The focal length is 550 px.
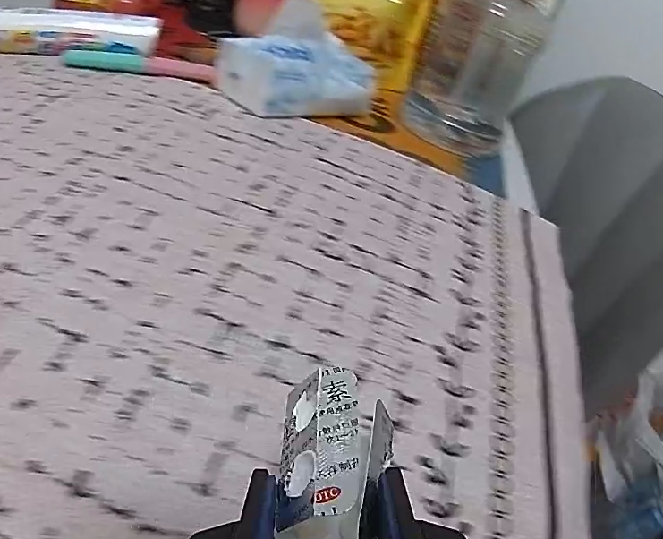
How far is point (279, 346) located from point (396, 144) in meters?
0.328

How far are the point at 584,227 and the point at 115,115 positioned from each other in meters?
0.694

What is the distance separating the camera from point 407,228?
38.9cm

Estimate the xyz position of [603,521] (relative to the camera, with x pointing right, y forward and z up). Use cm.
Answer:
(53.8, 89.7, -47.2)

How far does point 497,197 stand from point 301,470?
429 mm

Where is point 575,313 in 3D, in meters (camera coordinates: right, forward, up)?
(0.372, 0.780, -0.059)

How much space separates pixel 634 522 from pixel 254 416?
916mm

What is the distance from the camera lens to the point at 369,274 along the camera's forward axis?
1.074 ft

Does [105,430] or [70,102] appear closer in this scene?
[105,430]

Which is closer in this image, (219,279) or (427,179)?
(219,279)

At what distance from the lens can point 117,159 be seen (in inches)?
13.85

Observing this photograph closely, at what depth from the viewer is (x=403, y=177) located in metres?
0.462

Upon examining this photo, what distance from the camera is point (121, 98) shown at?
0.438 meters

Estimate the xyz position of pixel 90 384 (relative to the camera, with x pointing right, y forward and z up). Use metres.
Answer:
(-0.097, 0.204, -0.044)

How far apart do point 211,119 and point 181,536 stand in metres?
0.358

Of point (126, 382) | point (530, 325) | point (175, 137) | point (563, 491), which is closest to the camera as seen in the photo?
point (126, 382)

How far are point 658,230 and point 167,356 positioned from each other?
2.250 feet

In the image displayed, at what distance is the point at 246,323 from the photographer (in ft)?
0.856

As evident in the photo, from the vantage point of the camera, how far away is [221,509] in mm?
178

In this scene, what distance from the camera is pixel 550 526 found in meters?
0.214

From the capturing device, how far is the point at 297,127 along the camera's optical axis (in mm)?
482

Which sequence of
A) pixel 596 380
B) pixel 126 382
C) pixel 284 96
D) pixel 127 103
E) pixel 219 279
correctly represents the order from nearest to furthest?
pixel 126 382 → pixel 219 279 → pixel 127 103 → pixel 284 96 → pixel 596 380

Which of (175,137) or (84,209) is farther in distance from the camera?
(175,137)
